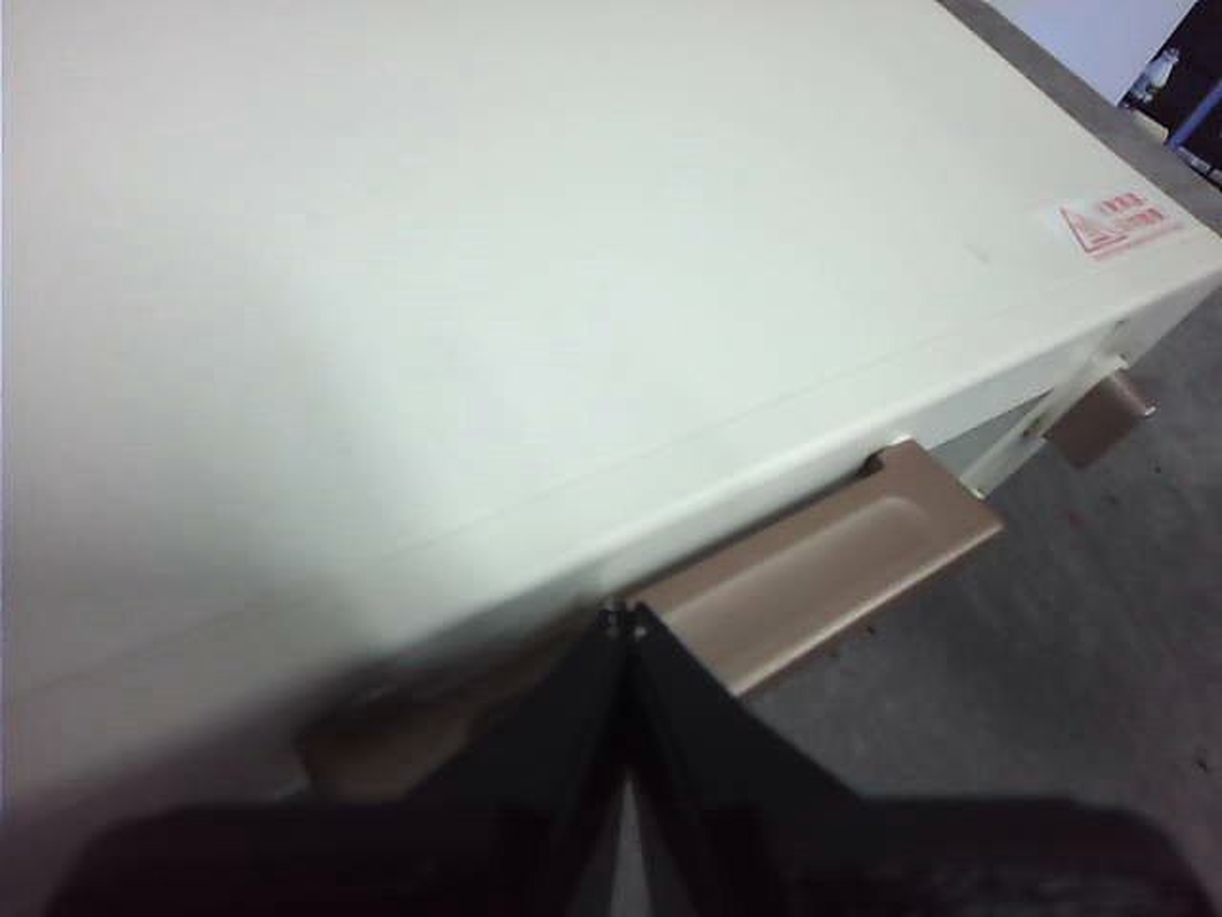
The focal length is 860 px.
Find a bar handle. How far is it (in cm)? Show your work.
Pixel: (821, 566)
Endpoints: (793, 516), (856, 622)
Size in the image = sqrt((856 - 793)^2 + (622 - 516)^2) = 123 px
Actual size ≈ 2.3 cm
Depth = focal length * actual size / size in the image = 860 * 2.3 / 123 = 16.1 cm
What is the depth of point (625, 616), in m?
0.12
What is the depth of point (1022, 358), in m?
0.20
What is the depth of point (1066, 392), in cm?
25.1
